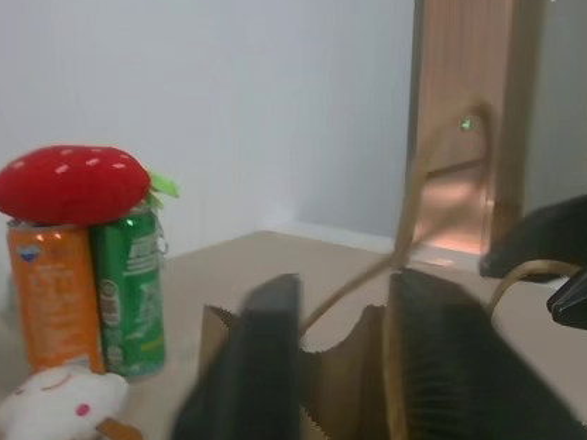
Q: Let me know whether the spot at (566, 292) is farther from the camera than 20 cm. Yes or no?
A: No.
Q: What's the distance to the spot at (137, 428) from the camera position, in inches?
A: Roughly 15.5 in.
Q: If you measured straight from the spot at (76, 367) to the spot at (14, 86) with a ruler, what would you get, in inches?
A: Roughly 13.7 in.
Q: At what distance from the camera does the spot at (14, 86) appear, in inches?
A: Roughly 23.7 in.
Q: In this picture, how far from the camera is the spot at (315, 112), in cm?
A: Roughly 101.1 cm.
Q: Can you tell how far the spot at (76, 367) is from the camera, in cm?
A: Roughly 40.0 cm.
